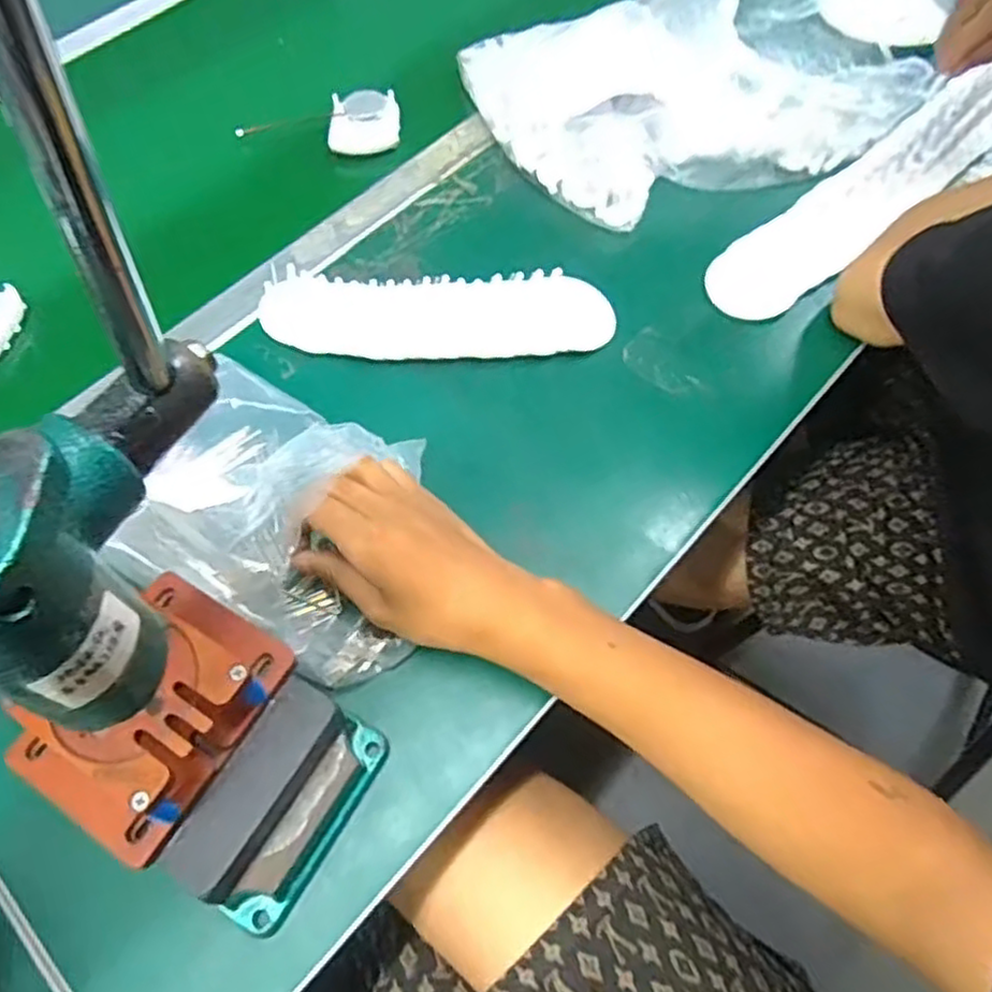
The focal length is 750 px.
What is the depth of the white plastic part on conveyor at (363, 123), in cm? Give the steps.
Edges: (328, 124), (401, 124)
Actual size ≈ 6.4 cm
Size in pixels = 401 - 328 = 73 px
Depth = focal length · actual size / size in pixels = 750 · 6.4 / 73 = 65.8 cm
